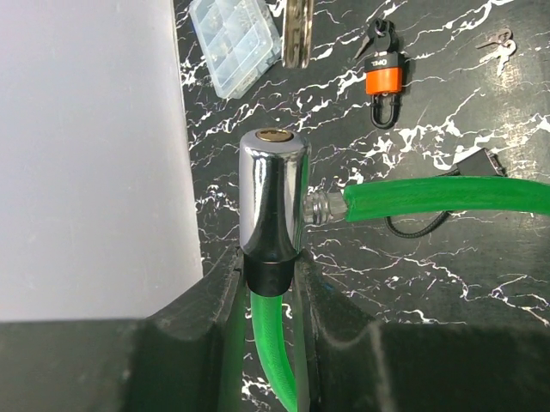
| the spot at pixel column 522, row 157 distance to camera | 35.8 centimetres. |
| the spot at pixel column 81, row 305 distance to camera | 60.9 centimetres. |
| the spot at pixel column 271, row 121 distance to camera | 59.6 centimetres. |
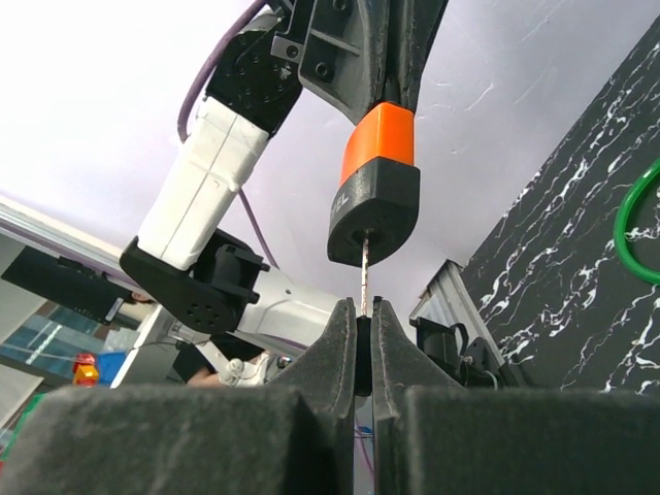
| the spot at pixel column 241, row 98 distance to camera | 32.5 centimetres. |
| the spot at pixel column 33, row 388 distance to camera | 276.9 centimetres. |
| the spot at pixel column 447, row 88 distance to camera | 69.9 centimetres. |
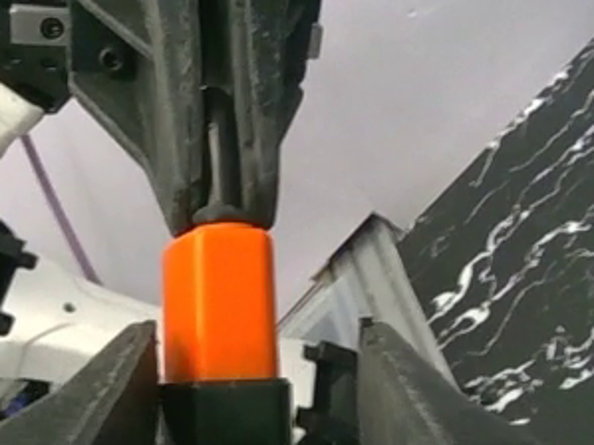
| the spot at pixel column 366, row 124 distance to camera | 81.8 centimetres. |
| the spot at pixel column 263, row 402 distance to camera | 13.5 centimetres. |
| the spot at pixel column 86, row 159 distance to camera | 79.2 centimetres. |
